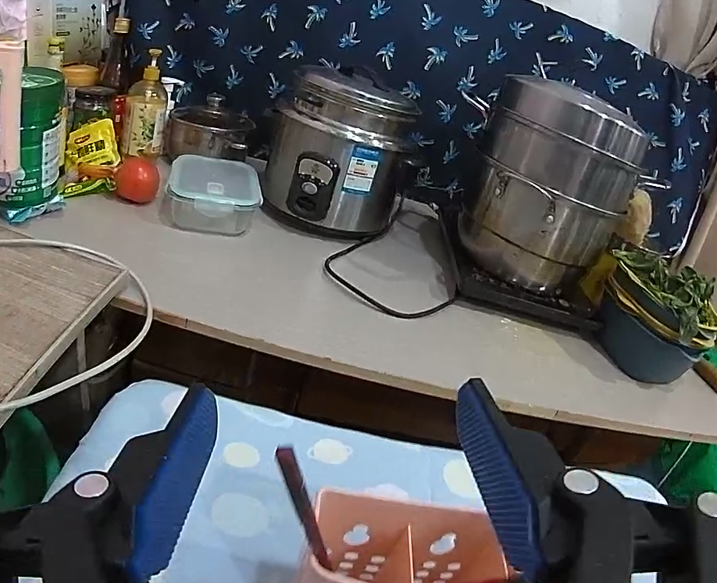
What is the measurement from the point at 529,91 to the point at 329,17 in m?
0.469

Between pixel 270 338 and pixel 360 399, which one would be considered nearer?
pixel 270 338

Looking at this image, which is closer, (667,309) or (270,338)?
(270,338)

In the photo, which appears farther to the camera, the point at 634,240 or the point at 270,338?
the point at 634,240

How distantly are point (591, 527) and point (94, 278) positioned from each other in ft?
1.765

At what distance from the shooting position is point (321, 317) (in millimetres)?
611

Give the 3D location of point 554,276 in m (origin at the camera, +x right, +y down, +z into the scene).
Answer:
(0.323, -0.022, 0.745)

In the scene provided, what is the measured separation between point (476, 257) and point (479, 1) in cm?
54.3

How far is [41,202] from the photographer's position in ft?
1.914

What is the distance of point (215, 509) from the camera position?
0.372 metres

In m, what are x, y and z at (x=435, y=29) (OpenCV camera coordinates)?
(0.165, -0.536, 0.878)

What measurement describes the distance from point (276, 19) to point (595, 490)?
1.041 metres

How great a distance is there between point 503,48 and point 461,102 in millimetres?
153

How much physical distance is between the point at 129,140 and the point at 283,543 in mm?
762

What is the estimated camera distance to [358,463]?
18.31 inches

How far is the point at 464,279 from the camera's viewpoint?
2.441 feet

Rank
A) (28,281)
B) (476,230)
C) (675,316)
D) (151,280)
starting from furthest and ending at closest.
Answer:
(476,230)
(675,316)
(151,280)
(28,281)

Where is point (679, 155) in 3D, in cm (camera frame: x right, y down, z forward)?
(74.1, -29.5, 89.2)

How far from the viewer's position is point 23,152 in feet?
1.693

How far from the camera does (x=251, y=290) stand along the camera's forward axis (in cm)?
61.6

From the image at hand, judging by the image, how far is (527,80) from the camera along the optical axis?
26.11 inches

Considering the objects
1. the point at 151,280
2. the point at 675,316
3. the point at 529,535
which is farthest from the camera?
the point at 675,316

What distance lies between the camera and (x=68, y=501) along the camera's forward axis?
6.8 cm
